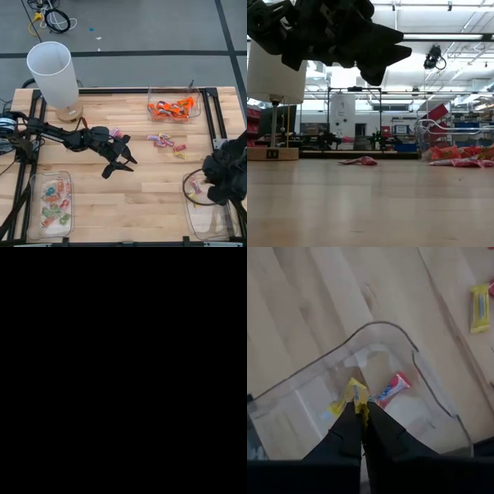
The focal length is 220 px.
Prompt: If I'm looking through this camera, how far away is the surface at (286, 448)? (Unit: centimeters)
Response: 33.3 cm

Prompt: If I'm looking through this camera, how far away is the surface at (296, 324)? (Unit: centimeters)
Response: 32.4 cm

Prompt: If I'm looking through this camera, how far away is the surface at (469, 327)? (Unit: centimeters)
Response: 31.8 cm

